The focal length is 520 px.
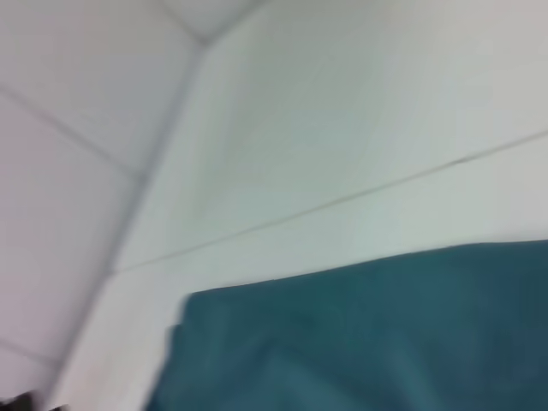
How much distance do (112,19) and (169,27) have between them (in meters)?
0.136

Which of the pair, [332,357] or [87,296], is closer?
[332,357]

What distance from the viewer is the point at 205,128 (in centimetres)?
89.5

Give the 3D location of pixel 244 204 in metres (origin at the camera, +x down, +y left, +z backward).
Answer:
(-0.005, 0.044, -0.658)

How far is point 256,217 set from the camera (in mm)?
617

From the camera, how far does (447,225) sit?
15.74 inches

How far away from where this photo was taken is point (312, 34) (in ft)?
2.511

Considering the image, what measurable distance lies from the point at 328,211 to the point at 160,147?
23.46 inches

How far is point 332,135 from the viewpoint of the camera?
1.924ft

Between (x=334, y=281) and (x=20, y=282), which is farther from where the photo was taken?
(x=20, y=282)

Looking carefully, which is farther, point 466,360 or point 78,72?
point 78,72

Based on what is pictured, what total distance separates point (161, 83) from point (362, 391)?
3.013 ft

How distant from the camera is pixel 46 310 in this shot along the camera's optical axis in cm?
89.3

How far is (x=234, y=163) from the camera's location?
0.741m

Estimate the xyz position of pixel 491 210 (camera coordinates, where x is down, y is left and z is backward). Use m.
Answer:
(0.002, -0.154, -0.377)

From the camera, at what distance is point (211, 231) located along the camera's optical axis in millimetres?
689

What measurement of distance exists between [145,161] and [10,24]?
13.33 inches
